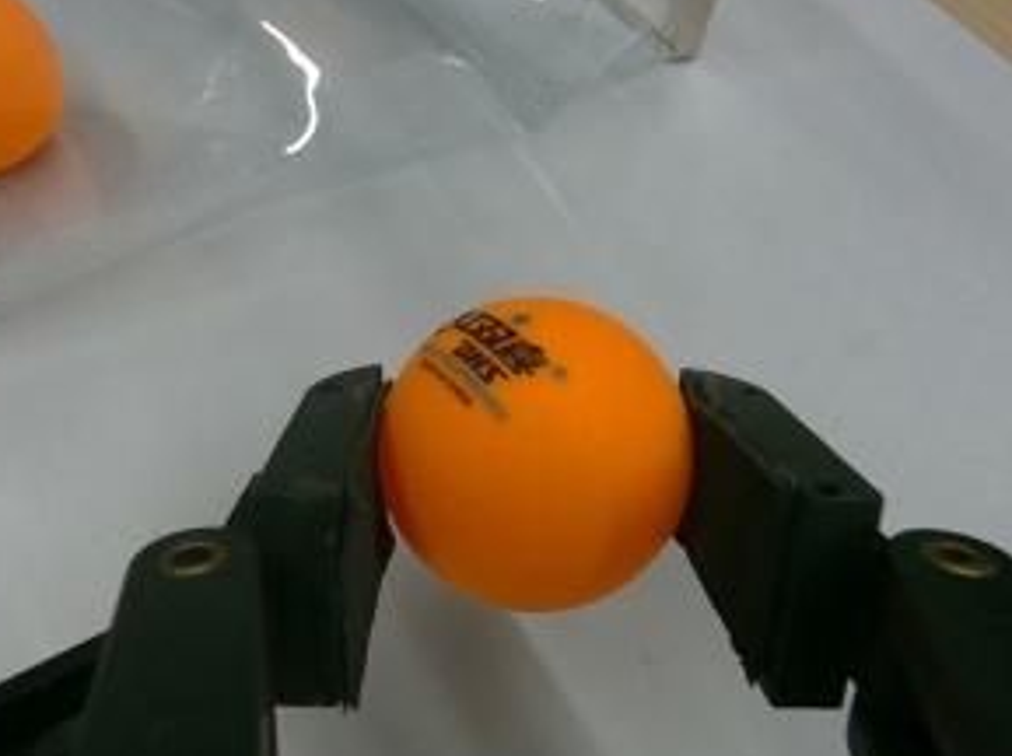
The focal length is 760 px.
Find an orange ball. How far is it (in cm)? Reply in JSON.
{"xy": [534, 446], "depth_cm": 6.9}
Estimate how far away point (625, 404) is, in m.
0.073
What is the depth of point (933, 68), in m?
0.246
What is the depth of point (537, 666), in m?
0.136
